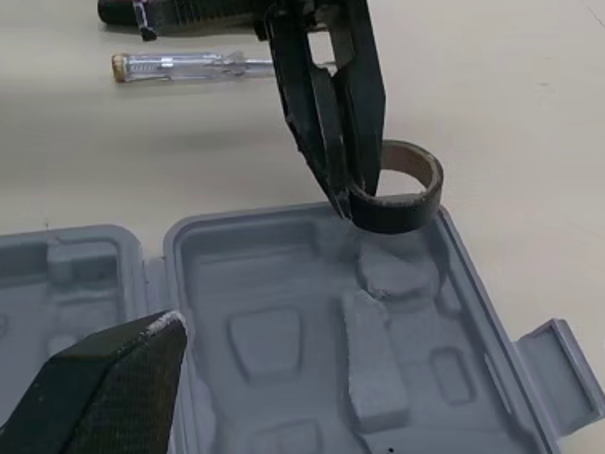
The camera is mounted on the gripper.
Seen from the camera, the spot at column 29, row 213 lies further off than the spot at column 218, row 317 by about 4.3 cm.
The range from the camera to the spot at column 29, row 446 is 6.2 cm.
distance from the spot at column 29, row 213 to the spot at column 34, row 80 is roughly 9.5 cm
